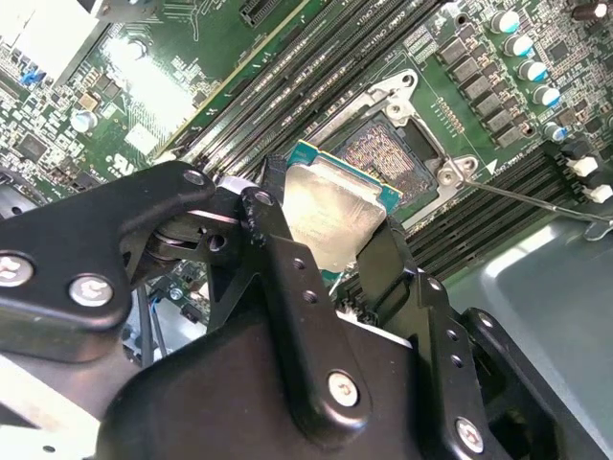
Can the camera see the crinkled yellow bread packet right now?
No.

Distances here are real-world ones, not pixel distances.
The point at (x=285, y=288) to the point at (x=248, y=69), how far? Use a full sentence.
The segment joining the point at (x=285, y=288) and the point at (x=248, y=69) has a length of 0.108 metres.

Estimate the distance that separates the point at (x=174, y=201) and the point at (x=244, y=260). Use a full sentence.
As the crow flies, the point at (x=174, y=201) to the point at (x=244, y=260) is 0.022 metres.

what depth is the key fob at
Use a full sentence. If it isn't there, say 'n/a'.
n/a

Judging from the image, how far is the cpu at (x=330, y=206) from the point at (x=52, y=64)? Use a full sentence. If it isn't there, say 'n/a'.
Going straight from the cpu at (x=330, y=206) to the point at (x=52, y=64) covers 0.139 metres.

